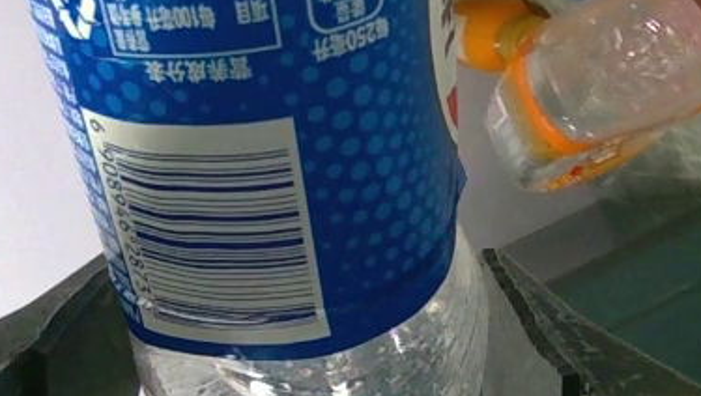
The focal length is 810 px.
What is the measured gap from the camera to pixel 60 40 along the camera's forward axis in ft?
0.273

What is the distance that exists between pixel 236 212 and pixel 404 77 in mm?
24

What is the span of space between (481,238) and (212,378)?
0.631 m

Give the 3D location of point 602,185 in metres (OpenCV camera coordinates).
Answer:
(0.213, -0.010, 0.682)

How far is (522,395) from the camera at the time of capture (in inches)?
4.30

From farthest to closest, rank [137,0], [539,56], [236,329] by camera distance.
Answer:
[539,56] > [236,329] > [137,0]

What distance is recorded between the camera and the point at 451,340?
0.115m

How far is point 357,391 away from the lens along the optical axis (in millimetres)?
109

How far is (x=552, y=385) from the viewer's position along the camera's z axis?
0.302 feet

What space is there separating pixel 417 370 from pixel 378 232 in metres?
0.027

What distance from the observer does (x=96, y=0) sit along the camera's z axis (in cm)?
7.7

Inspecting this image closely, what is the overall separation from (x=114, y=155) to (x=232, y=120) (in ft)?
0.052

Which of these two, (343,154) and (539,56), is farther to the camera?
(539,56)

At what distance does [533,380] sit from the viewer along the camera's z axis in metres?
0.102

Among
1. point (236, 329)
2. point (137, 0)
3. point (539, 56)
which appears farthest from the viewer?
point (539, 56)

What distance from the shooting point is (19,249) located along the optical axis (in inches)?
28.63

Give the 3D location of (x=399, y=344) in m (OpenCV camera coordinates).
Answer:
(0.006, 0.019, 0.107)

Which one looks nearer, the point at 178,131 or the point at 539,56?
the point at 178,131

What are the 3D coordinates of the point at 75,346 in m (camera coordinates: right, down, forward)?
(-0.034, 0.019, 0.102)

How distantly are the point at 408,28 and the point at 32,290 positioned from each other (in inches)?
27.93

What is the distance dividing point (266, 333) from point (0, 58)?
0.725 metres

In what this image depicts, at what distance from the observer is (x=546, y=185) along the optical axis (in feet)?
1.604
